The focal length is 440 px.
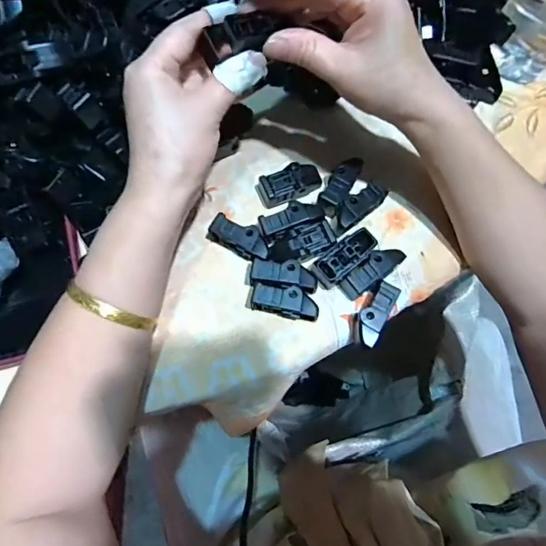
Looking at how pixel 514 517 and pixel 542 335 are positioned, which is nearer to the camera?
pixel 514 517

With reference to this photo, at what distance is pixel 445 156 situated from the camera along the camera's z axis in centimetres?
28.7

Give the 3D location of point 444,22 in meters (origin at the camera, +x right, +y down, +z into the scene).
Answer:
(0.145, -0.211, 0.372)

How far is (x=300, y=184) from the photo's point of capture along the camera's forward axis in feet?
1.130

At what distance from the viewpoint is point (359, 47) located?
0.258 meters

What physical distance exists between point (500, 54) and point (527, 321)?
25.8 cm

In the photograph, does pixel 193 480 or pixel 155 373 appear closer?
pixel 155 373

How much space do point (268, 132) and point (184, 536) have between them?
1.459 ft

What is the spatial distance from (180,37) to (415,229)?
0.217 metres

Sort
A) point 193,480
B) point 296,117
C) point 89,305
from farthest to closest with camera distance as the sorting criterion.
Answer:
point 193,480
point 296,117
point 89,305

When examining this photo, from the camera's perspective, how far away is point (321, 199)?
13.34 inches

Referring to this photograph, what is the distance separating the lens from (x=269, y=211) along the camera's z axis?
1.161 ft

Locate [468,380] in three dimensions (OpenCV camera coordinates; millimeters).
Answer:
(262, 144, 589)

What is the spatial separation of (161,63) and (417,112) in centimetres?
15.5

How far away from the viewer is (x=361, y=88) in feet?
0.875

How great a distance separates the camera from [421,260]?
0.346 m

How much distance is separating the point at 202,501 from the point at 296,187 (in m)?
0.377

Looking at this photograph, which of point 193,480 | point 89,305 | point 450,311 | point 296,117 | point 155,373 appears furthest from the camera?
point 450,311

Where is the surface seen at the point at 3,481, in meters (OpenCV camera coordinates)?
(-0.145, 0.112, 0.241)

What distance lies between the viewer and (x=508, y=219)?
1.001ft

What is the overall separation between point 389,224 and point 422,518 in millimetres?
217

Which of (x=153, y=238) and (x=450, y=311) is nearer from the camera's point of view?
(x=153, y=238)

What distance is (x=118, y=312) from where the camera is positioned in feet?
0.849
